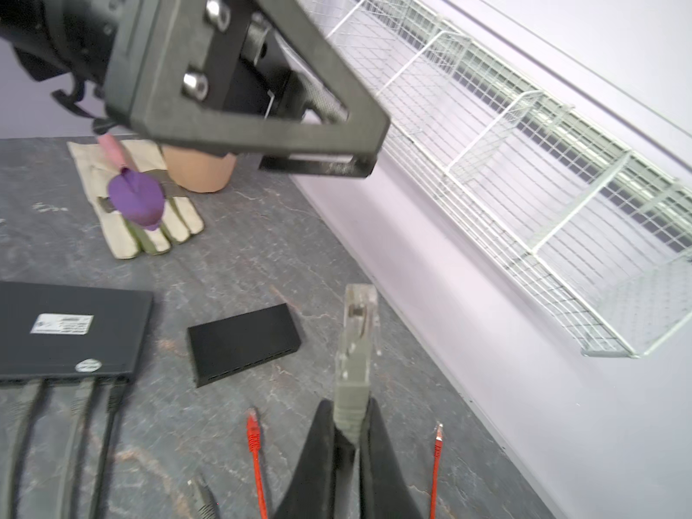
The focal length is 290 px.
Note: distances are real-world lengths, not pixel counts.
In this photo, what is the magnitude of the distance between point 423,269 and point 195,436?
0.42m

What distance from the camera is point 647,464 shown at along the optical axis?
1.325 feet

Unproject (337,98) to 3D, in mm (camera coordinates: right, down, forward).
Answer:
(-3, -53, 101)

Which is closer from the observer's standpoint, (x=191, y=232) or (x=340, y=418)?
(x=340, y=418)

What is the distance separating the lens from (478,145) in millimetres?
419

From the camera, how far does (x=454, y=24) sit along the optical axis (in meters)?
0.40

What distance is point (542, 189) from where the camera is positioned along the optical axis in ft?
1.28

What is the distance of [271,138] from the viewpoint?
9.9 centimetres

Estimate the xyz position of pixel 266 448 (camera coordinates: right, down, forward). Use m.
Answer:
(-0.096, 0.214, 0.360)

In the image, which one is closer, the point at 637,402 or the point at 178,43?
the point at 178,43

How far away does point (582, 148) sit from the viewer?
32.4 cm

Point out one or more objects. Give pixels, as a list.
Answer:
- plug (356, 342)

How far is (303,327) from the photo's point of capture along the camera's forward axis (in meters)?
0.48

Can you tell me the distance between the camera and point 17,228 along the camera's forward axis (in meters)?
0.39

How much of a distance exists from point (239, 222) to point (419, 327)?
15.72 inches

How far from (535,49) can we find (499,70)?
4.1cm

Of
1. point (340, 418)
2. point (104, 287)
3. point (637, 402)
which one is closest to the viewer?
point (340, 418)

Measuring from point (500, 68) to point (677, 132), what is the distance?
190 millimetres
